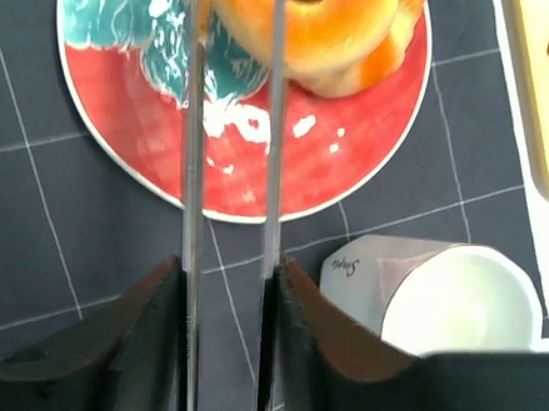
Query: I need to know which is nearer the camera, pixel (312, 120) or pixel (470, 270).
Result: pixel (470, 270)
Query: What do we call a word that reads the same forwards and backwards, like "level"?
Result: A word like that is called a palindrome.
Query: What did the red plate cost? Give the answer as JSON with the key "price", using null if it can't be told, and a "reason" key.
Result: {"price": null, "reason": "The photo can't show what the plate cost."}
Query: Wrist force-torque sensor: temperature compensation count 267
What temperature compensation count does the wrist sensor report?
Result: The wrist sensor reports a temperature compensation count of 267.
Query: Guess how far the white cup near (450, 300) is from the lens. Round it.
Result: 9 inches
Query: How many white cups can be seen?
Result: Just one
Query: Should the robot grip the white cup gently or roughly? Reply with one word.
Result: Gently
